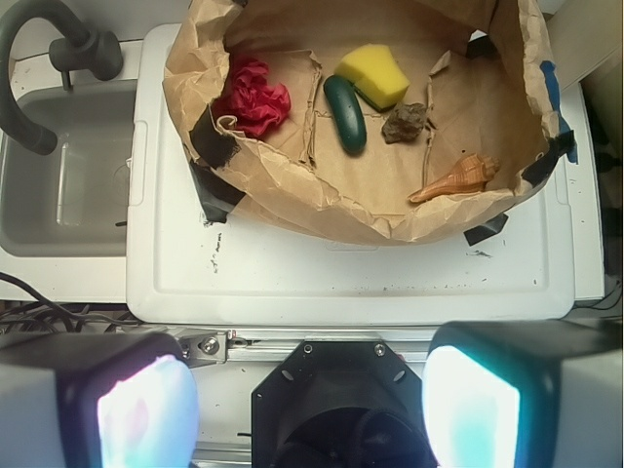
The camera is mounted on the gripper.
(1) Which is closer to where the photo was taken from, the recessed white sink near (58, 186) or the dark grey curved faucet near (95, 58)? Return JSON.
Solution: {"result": "dark grey curved faucet"}
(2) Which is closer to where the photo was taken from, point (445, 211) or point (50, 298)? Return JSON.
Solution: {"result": "point (445, 211)"}
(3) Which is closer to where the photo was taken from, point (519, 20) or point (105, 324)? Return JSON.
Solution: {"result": "point (519, 20)"}
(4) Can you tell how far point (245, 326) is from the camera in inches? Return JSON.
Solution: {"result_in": 11.3}
